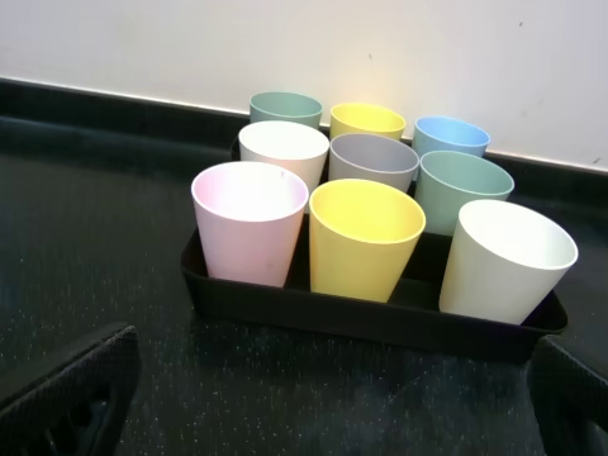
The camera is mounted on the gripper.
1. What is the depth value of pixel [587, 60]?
~410 millimeters
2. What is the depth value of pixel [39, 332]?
~269 millimeters
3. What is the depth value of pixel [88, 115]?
~505 millimeters
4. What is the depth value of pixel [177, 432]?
~225 millimeters
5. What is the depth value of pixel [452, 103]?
~451 millimeters
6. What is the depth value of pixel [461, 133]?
~422 millimeters
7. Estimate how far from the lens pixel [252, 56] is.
~452 millimeters
